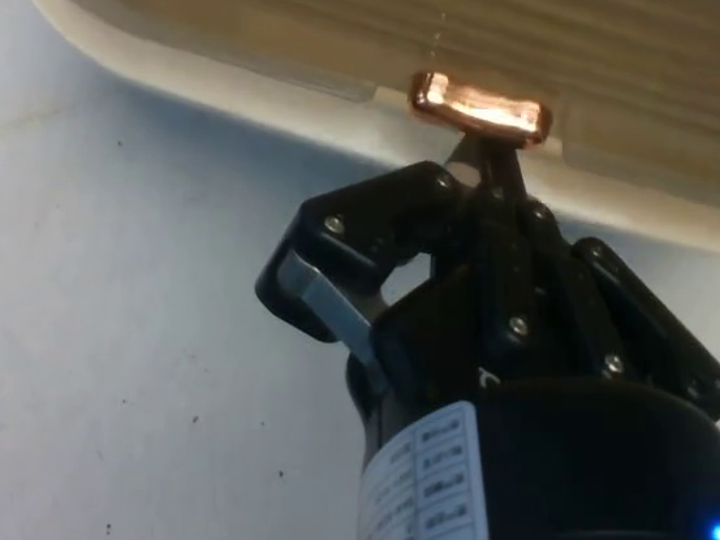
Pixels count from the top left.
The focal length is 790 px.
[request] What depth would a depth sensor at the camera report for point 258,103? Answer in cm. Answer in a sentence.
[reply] The camera is 26 cm from point 258,103.
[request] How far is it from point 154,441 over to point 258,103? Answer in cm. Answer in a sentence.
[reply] They're about 25 cm apart.
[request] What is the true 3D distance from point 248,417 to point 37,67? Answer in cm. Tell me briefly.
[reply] Just about 21 cm.
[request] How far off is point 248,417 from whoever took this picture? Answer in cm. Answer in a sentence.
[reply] It's 44 cm away.
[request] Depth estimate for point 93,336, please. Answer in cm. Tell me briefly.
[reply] Looks like 43 cm.
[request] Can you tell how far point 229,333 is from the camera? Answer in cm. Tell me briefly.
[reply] 43 cm.
